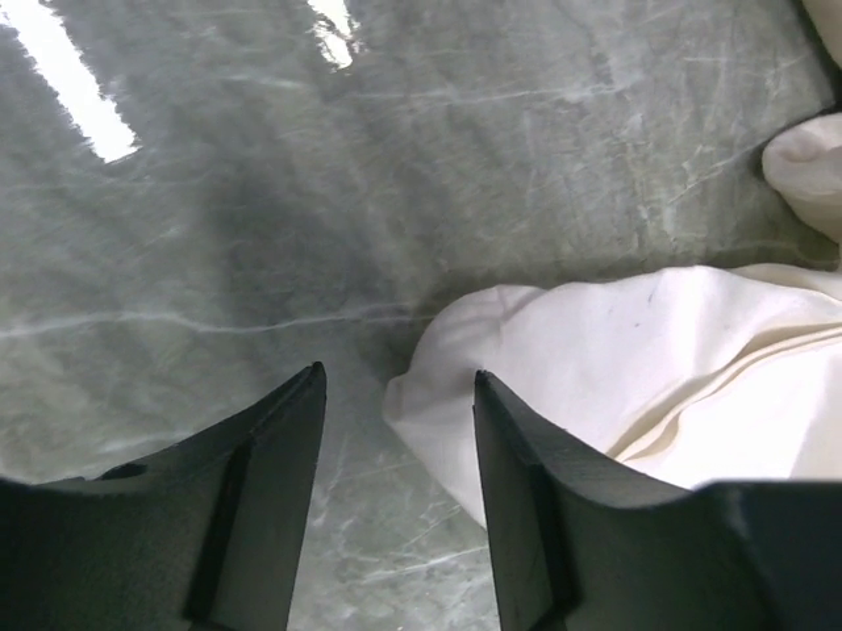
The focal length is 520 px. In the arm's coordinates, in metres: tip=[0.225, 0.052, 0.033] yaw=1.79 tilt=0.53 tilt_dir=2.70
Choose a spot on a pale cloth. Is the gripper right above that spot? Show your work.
Pale cloth: pixel (697, 373)
Spot straight below the gripper: (375, 337)
Gap right in the image: about 0.116 m
Gap up in the image: about -0.022 m
Image right, in the arm's axes = (cos(yaw), sin(yaw)) = (cos(1.79), sin(1.79)) = (-0.217, 0.976)
Image up, in the arm's axes = (-sin(yaw), cos(yaw)) = (-0.976, -0.217)
Move = gap right * image right + gap up * image up = 0.116 * (-0.217, 0.976) + (-0.022) * (-0.976, -0.217) = (-0.004, 0.118) m
Goal = tip + move = (0.225, 0.052) + (-0.004, 0.118) = (0.221, 0.170) m
Length of the move = sqrt((-0.004)^2 + 0.118^2) = 0.118 m
Lined up (within 0.02 m)? 0.118 >= 0.02, so no
